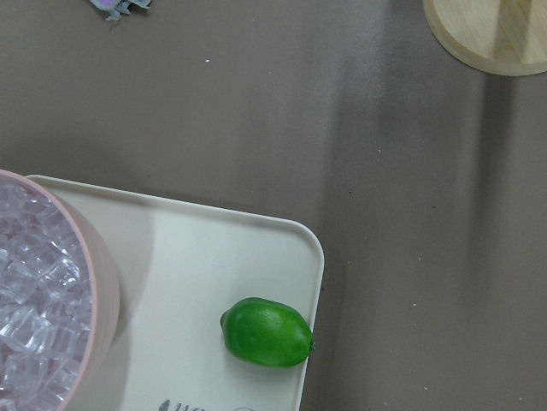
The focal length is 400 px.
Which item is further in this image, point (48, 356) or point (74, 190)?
point (74, 190)

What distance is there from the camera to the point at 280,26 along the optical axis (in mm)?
372

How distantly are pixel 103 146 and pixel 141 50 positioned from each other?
102 mm

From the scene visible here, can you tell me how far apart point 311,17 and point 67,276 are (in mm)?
305

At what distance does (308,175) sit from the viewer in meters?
0.35

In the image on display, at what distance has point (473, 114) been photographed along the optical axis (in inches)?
13.25

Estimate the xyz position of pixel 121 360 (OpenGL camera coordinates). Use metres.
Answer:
(-0.134, -0.137, -0.345)

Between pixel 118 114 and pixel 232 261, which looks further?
pixel 118 114

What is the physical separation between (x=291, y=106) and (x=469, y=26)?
16.6cm

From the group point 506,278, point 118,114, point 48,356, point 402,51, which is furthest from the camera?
point 118,114

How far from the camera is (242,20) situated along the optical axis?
37.8 cm

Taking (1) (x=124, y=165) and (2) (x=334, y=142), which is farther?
(1) (x=124, y=165)

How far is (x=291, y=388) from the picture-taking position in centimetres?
32.2

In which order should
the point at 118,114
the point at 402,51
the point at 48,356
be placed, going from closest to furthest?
1. the point at 48,356
2. the point at 402,51
3. the point at 118,114

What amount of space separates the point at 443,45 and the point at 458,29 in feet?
0.06

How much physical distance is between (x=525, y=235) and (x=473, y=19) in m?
0.19

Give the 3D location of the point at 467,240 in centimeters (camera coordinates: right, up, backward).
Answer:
(15.8, -2.9, -32.3)

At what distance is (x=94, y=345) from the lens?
25.5cm

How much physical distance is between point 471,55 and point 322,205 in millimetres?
181

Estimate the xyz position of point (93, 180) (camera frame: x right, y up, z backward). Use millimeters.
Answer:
(-172, 23, -376)

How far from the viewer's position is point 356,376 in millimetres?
320

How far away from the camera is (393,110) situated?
0.35 m

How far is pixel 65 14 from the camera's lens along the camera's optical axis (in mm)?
406
